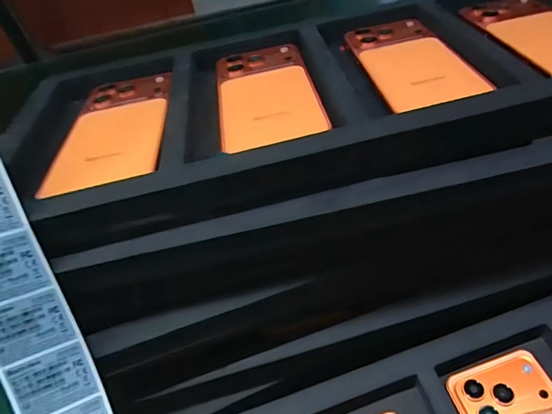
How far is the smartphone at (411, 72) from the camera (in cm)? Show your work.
Edges: (344, 36), (495, 87)
Physical size across the line of sight ≈ 12.9 cm
Size in pixels = √((495 − 344)² + (87 − 36)²) = 159 px
Focal length ≈ 420 px
Depth = focal length × physical size / size in pixels = 420 × 12.9 / 159 = 34.1 cm
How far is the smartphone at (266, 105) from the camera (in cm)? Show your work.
Edges: (221, 150), (331, 123)
Physical size across the line of sight ≈ 8.9 cm
Size in pixels = √((331 − 221)² + (150 − 123)²) = 113 px
Depth = focal length × physical size / size in pixels = 420 × 8.9 / 113 = 33.1 cm
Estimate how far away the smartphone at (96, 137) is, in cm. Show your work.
Edges: (35, 197), (171, 73)
Physical size across the line of sight ≈ 13.8 cm
Size in pixels = √((171 − 35)² + (197 − 73)²) = 184 px
Depth = focal length × physical size / size in pixels = 420 × 13.8 / 184 = 31.5 cm
